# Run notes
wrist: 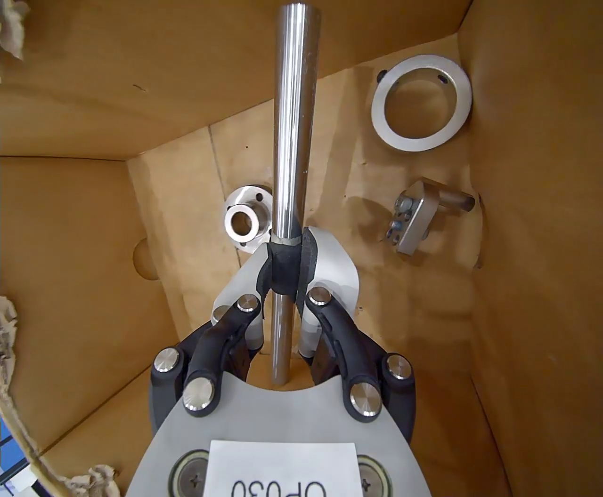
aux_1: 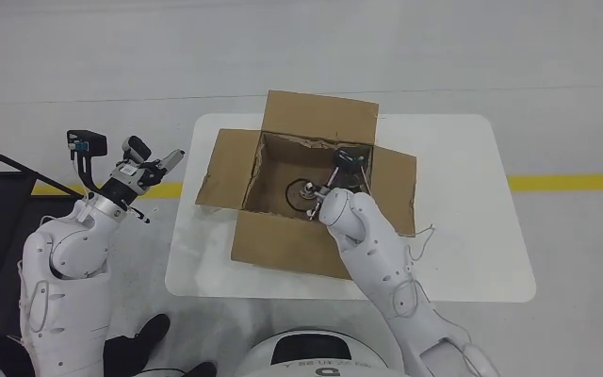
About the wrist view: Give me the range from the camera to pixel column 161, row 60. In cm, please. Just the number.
10.2

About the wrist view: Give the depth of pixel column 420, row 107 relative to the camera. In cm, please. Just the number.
13.4

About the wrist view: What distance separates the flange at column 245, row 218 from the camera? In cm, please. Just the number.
18.6

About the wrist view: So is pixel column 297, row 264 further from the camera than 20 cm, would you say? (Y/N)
N

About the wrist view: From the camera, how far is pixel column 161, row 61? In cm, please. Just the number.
10.3

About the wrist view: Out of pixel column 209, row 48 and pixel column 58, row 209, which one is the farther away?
pixel column 58, row 209

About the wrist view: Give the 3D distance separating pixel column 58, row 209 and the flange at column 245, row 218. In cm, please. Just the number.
15.4

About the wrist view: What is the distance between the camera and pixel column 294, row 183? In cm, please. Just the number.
9.5

